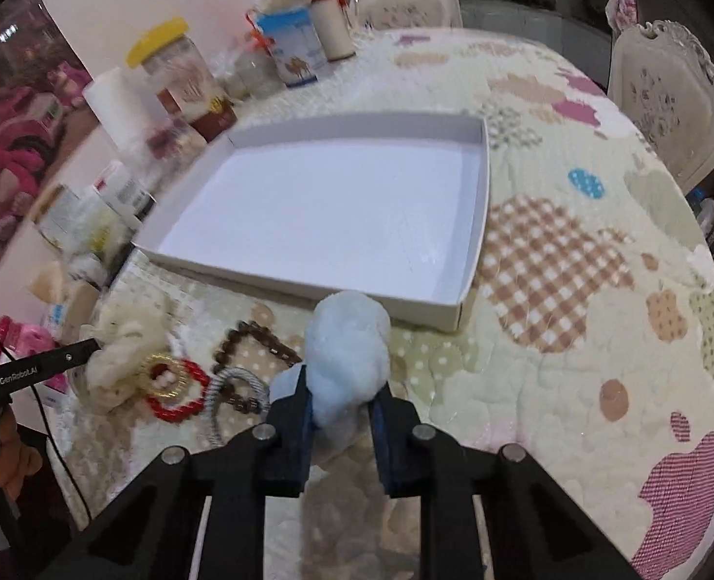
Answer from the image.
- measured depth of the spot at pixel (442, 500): 5.0 centimeters
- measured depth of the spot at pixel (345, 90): 40.7 centimeters
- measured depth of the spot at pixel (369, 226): 22.9 centimeters
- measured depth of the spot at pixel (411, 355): 17.0 centimeters
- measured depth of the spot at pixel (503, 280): 18.0 centimeters
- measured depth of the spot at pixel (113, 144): 35.8 centimeters
